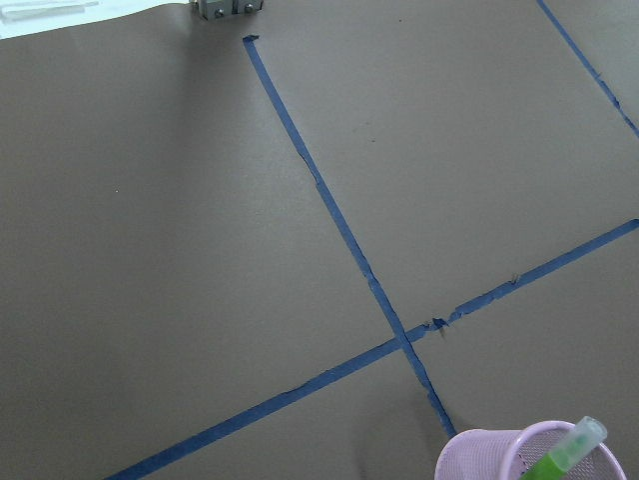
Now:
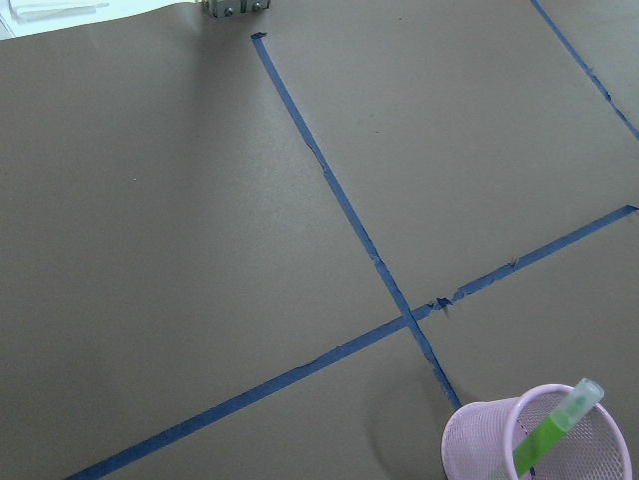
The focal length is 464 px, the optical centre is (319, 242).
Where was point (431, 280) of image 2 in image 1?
[427, 299]
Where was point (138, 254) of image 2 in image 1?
[118, 271]
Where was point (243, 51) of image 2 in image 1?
[234, 54]
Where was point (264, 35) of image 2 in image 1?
[256, 38]
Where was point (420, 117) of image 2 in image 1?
[419, 125]
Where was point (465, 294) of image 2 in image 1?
[462, 314]
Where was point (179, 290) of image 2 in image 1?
[160, 309]
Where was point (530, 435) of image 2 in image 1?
[529, 471]
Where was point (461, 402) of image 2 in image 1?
[456, 429]
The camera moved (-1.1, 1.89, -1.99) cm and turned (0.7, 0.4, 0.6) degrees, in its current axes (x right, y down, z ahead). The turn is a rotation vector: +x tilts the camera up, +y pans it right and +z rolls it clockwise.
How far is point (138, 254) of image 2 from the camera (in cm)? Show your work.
Match in image 1: (118, 271)
Lens distortion: small
With the camera's turn undone = (118, 271) rotated by (-0.7, -0.4, -0.6) degrees = (114, 279)
Shift in y = 279 − 254 = 25 px
Pixels from centre = 279 − 242 = 37 px
Depth = (focal length × move down − pixels from centre × move ahead) ÷ shift = (464 × 1.89 − 37 × (-1.99)) ÷ 25 = (876.96 − (-73.63)) ÷ 25 = 950.59 ÷ 25 = 38.0 cm
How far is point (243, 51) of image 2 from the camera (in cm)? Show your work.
Match in image 1: (234, 54)
Lens distortion: small
With the camera's turn undone = (234, 54) rotated by (-0.7, -0.4, -0.6) degrees = (229, 61)
Shift in x = 229 − 243 = -14 px
Pixels from centre = 229 − 319 = -90 px
Depth = (focal length × move right − pixels from centre × move ahead) ÷ shift = (464 × (-1.1) − (-90) × (-1.99)) ÷ (-14) = (-510.4 − 179.1) ÷ (-14) = -689.5 ÷ (-14) = 49.2 cm
